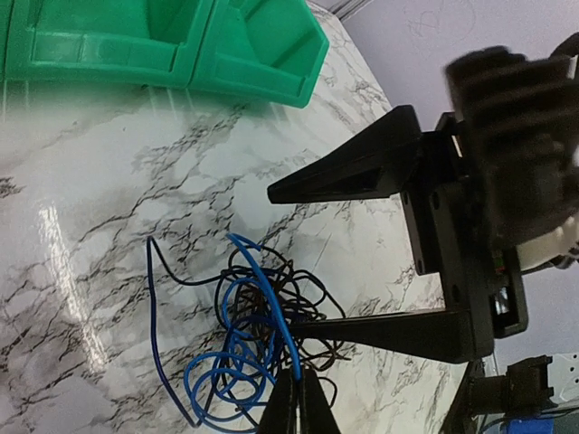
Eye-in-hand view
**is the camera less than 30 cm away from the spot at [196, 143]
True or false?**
True.

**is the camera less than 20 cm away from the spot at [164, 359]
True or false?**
True.

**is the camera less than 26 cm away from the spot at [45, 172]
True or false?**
True.

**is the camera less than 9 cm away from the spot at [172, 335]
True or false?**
False.

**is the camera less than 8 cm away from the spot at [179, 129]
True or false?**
False.

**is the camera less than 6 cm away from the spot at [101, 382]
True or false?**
False.

